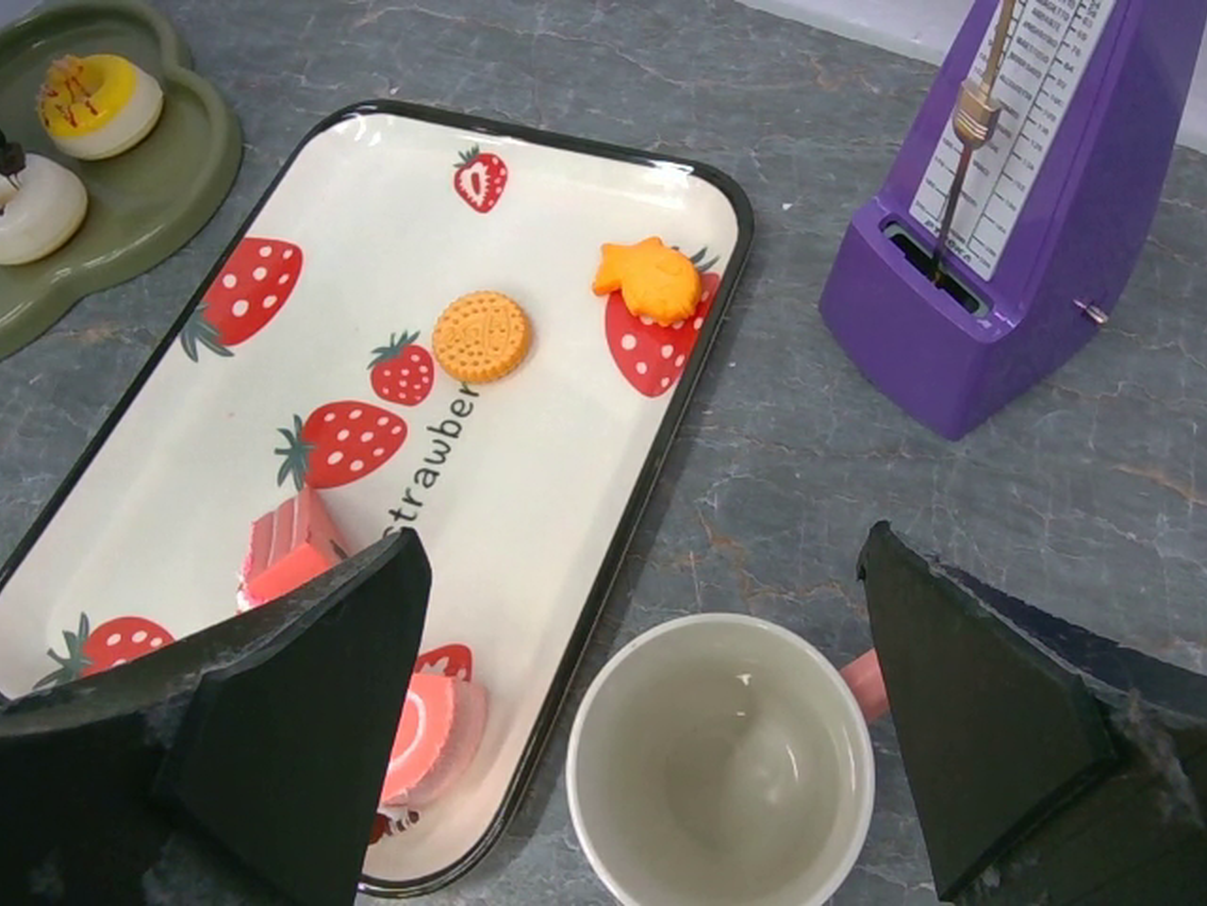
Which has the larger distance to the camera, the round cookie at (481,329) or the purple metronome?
the round cookie
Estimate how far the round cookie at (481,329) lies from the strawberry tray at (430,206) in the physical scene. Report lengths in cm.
9.7 centimeters
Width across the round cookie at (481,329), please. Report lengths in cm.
4.6 centimeters
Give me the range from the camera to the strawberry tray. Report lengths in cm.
44.2 centimeters
